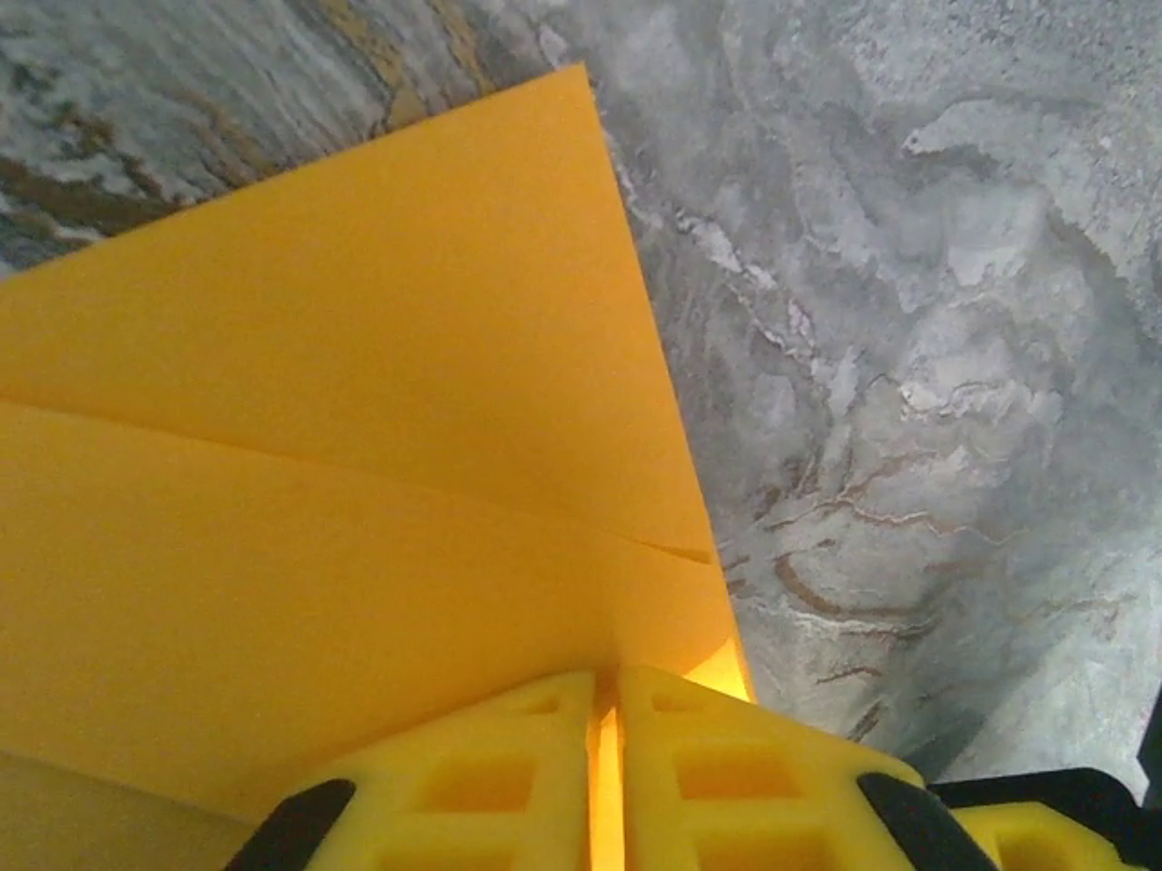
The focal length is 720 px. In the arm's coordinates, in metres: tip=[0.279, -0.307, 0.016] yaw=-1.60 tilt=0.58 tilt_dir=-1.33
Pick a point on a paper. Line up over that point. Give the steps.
Paper: pixel (327, 454)
Going straight down, the gripper lands at: (597, 702)
Offset right in the picture: about -0.030 m
Offset up in the picture: about 0.040 m
Picture right, in the arm's axes = (cos(yaw), sin(yaw)) = (cos(-1.60), sin(-1.60)) = (-0.029, -1.000)
Picture up, in the arm's axes = (-sin(yaw), cos(yaw)) = (1.000, -0.029)
Move = offset right * picture right + offset up * picture up = -0.030 * (-0.029, -1.000) + 0.040 * (1.000, -0.029) = (0.041, 0.029) m
Target = tip + move = (0.279, -0.307) + (0.041, 0.029) = (0.320, -0.278) m
Length of the move = sqrt(0.041^2 + 0.029^2) = 0.050 m
Lined up before moving (within 0.02 m)? 0.050 >= 0.02, so no
